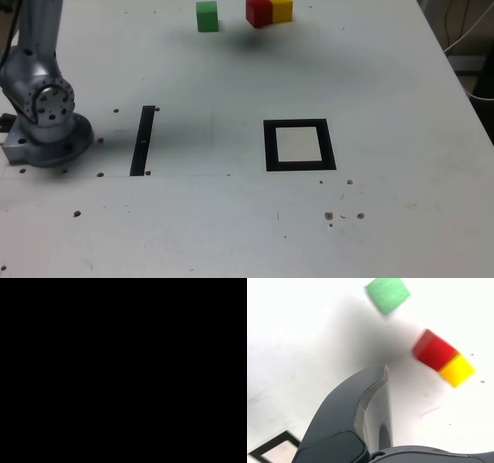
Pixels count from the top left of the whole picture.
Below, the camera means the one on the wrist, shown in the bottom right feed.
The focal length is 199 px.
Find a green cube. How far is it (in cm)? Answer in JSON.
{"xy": [387, 290], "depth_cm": 22.5}
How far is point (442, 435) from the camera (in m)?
0.393
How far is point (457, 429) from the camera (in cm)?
38.8
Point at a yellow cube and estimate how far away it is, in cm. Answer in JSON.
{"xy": [457, 370], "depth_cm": 28.0}
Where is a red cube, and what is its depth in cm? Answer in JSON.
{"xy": [434, 349], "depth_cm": 26.2}
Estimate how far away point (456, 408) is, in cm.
36.2
